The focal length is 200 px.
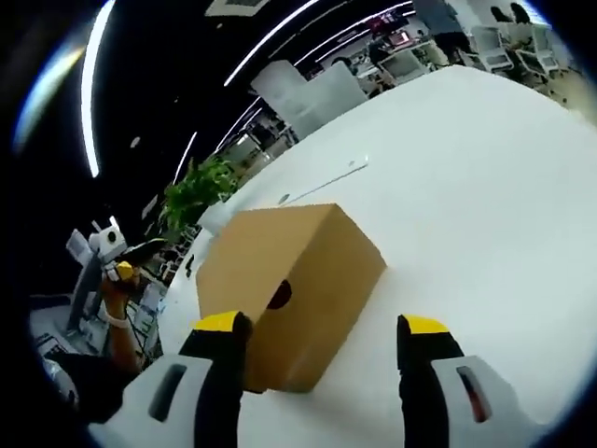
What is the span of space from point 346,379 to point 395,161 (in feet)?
1.03

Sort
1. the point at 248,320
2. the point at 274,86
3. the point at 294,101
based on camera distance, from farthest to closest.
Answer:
the point at 274,86 → the point at 294,101 → the point at 248,320

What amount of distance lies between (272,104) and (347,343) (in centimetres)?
562.9

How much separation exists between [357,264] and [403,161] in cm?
21.3

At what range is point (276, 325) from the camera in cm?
11.7

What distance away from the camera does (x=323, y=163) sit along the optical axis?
0.50 metres

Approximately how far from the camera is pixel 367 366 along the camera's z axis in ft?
0.43

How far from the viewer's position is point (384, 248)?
0.669ft

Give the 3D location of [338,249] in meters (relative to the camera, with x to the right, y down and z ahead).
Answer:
(0.019, 0.016, 0.143)

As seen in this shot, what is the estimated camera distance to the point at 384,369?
4.72 inches

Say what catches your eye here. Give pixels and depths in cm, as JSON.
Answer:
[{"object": "potted plant", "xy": [199, 182], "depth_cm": 69.3}, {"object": "strip", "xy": [323, 177], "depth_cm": 43.5}, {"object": "box", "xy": [281, 253], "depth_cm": 14.4}]

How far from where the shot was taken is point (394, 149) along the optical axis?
321 mm

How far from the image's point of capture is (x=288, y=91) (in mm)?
4409

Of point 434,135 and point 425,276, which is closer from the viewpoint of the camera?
point 425,276

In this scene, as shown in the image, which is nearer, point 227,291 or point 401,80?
point 227,291

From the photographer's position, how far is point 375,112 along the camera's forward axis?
1.751 ft

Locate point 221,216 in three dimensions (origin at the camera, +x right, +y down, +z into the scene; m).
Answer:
(-0.400, -0.055, 0.808)

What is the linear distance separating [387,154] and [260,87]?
5.47 metres
